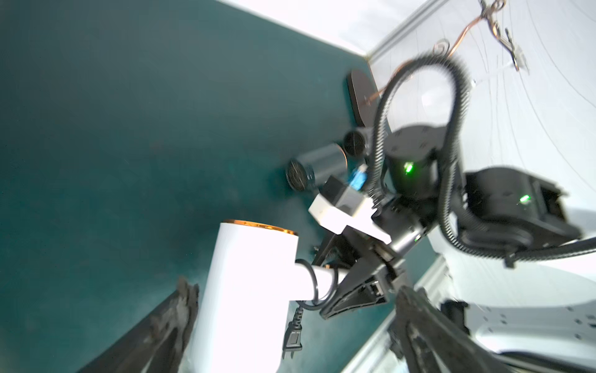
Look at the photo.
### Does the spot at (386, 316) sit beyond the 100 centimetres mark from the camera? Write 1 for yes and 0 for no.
0

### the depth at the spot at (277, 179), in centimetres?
40.5

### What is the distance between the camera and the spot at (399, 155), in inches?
8.5

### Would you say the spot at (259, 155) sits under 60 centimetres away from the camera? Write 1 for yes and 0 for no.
1

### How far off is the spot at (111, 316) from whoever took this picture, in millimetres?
230

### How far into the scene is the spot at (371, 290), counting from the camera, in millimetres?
225

